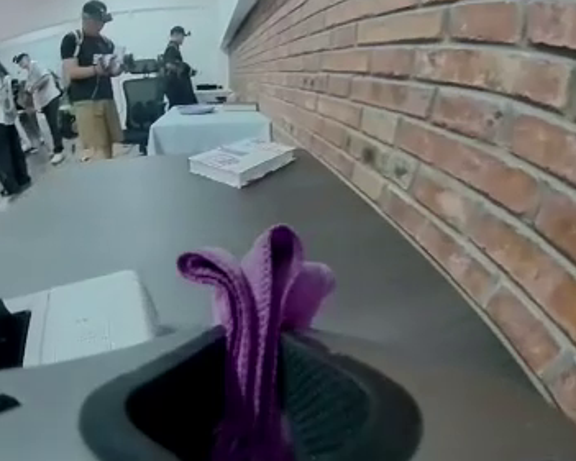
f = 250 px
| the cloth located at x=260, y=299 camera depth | 4.0 inches. |
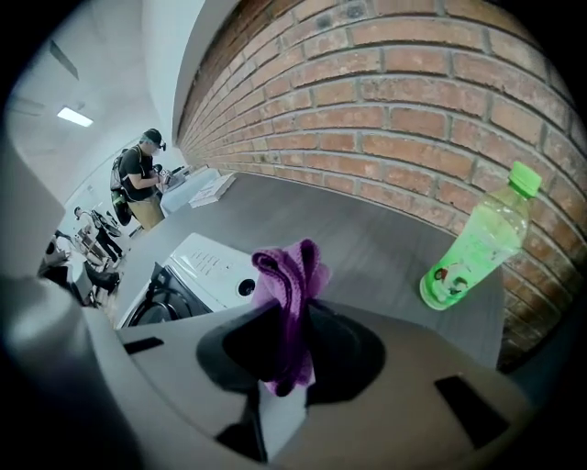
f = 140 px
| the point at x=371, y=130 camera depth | 9.2 inches. |
